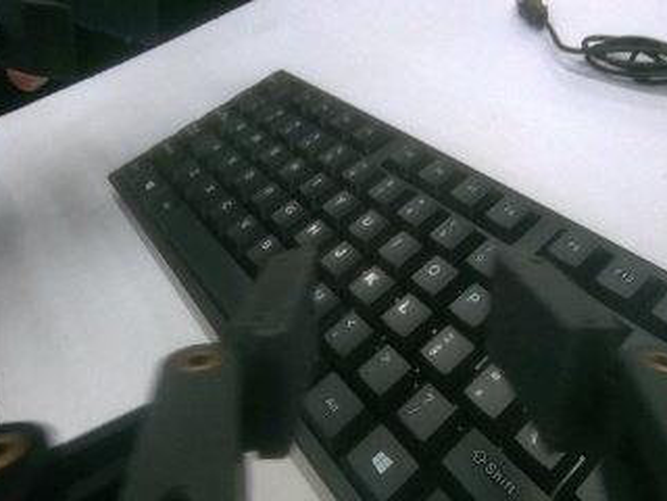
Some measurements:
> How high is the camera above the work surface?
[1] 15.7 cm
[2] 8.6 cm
1
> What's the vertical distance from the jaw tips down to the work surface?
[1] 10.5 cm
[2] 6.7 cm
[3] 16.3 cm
2
